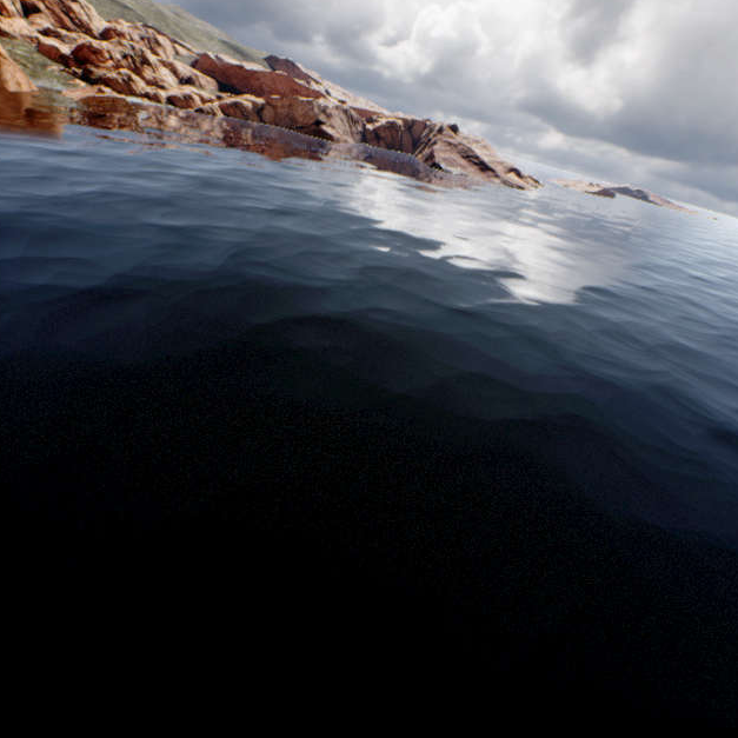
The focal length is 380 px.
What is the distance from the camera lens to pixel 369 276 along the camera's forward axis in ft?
81.9

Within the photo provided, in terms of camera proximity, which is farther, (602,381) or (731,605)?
(602,381)

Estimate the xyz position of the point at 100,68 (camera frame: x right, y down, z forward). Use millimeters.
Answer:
(-53849, -60234, 75549)

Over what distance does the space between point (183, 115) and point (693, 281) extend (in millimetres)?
91074

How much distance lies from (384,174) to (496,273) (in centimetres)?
4531

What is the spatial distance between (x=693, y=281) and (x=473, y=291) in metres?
40.0

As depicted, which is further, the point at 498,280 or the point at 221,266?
the point at 498,280

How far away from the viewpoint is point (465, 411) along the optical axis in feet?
49.6

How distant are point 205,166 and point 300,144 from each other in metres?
44.5

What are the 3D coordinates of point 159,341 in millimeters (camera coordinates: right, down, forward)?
(-8072, -1047, 14495)

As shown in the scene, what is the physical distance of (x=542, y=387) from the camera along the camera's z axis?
17888 mm

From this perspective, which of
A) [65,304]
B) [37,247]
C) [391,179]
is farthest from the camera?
[391,179]

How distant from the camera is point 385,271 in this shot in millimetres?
26402

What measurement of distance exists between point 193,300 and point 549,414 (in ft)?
55.0

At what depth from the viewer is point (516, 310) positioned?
25.7m

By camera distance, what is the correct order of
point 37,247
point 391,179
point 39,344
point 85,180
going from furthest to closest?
point 391,179
point 85,180
point 37,247
point 39,344

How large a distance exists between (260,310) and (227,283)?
313cm

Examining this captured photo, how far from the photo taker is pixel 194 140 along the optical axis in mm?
53781

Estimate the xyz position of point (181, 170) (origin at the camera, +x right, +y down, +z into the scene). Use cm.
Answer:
(-1875, -1993, 3771)

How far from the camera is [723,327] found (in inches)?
1310

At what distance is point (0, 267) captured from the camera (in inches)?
643

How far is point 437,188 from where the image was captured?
6744 centimetres
